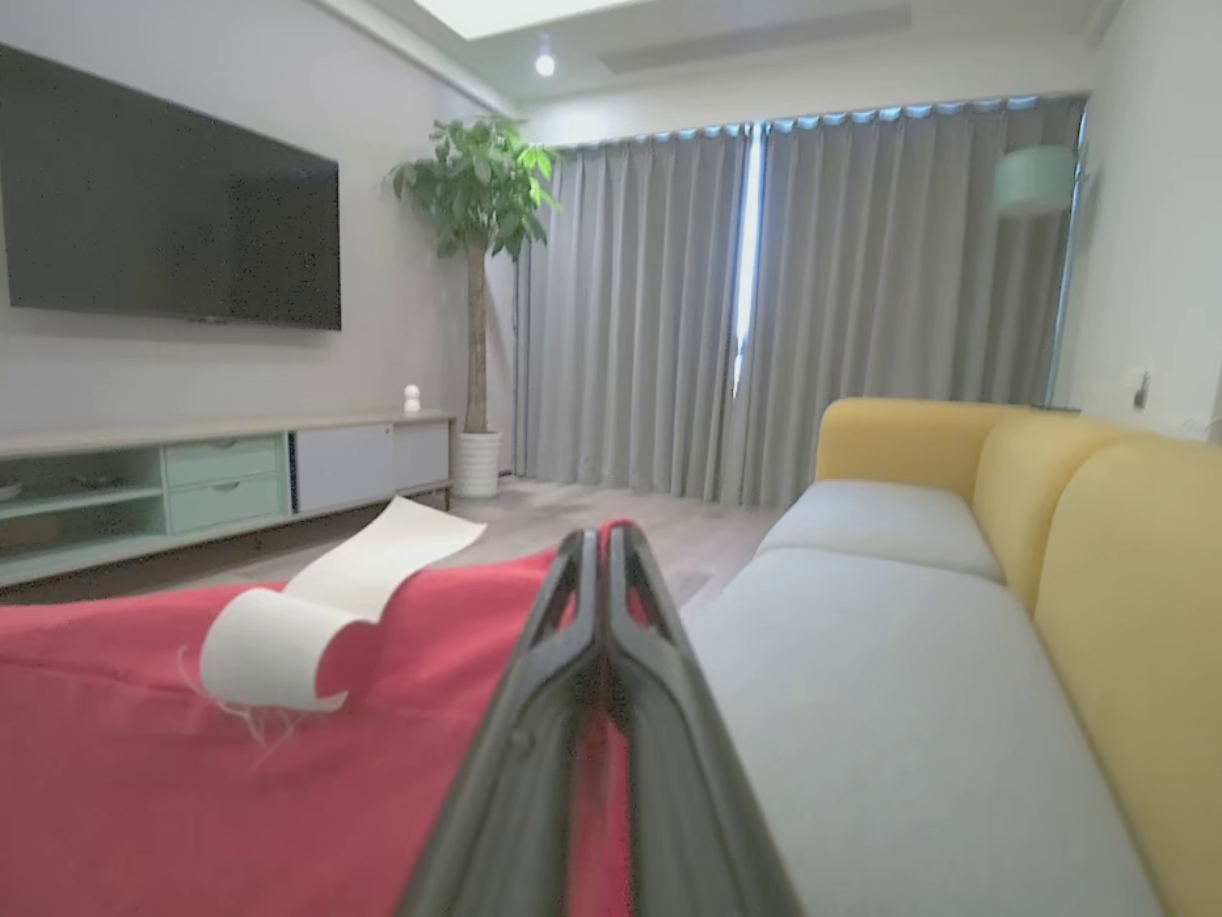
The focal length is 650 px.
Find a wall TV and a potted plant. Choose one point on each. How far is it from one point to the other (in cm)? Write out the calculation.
Wall TV: pixel (164, 196), depth ≈ 207.7 cm
Potted plant: pixel (477, 196), depth ≈ 315.2 cm
Offset in the image plane ≈ 96.6 cm
Depth offset = 315.2 - 207.7 = 107.5 cm
Straight-line distance = √(offset in the image plane² + depth offset²) = √(96.6² + 107.5²) = 144.5 cm
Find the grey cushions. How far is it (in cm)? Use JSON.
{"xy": [910, 706], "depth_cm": 77.5}
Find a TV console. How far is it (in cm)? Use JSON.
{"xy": [151, 489], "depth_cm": 195.3}
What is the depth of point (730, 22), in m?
2.956
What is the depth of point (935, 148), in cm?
302.7
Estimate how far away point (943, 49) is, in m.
2.918
